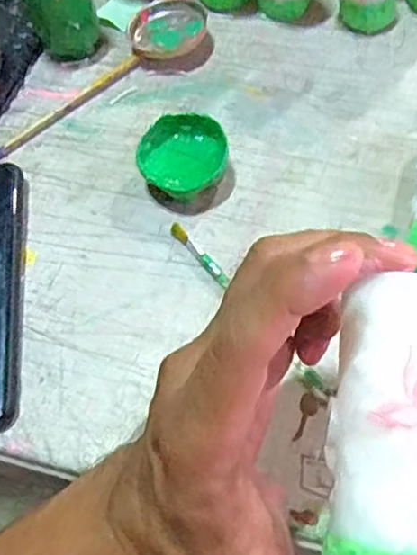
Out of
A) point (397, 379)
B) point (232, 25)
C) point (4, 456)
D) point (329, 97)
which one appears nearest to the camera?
point (397, 379)

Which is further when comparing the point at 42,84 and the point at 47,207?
the point at 42,84

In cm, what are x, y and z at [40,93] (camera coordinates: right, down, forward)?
(-11.9, -13.0, 43.2)

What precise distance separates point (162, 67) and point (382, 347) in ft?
0.99

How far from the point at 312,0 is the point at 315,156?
0.525 ft

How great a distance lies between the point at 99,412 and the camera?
33.1cm

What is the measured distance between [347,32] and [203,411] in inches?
13.59

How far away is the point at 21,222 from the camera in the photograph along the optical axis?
380mm

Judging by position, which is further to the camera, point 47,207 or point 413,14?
point 413,14

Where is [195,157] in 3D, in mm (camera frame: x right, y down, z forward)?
(-8, -73, 375)

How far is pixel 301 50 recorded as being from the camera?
437 millimetres

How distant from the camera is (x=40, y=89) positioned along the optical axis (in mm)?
434

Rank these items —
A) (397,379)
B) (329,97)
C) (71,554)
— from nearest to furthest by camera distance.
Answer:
(397,379) → (71,554) → (329,97)

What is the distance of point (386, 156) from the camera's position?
38.8cm

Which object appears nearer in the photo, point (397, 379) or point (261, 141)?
point (397, 379)

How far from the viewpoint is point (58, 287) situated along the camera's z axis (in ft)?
1.19

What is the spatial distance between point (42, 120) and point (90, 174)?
0.194 ft

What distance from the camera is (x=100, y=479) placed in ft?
0.93

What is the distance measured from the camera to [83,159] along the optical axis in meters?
0.40

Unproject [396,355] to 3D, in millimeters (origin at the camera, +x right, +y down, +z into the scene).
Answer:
(61, 25, 203)

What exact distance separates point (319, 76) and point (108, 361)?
0.24 m

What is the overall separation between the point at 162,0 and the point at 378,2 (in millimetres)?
158

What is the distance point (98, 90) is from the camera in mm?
431
